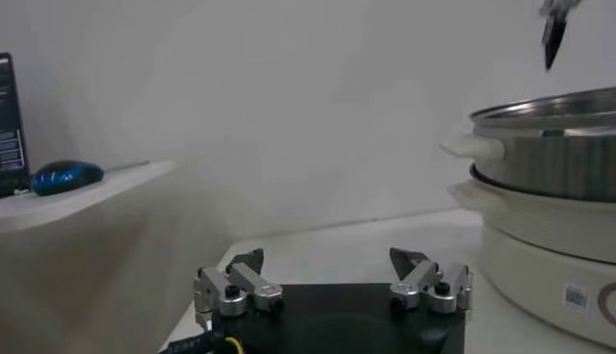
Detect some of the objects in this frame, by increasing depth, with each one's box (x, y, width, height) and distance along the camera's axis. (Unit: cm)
- blue computer mouse: [31, 161, 73, 35]; 39.0 cm
- black laptop: [0, 53, 29, 144]; 58.5 cm

